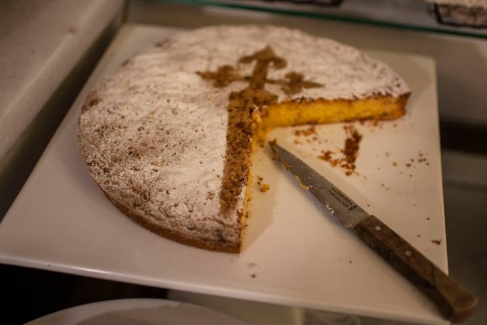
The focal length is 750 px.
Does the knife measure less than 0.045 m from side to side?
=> Yes.
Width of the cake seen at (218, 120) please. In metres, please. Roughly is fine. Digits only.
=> 0.25
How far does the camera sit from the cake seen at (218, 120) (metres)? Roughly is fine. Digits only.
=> 0.60
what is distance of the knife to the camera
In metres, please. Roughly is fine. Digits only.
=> 0.53
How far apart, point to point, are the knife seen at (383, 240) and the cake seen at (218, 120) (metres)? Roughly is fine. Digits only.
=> 0.16
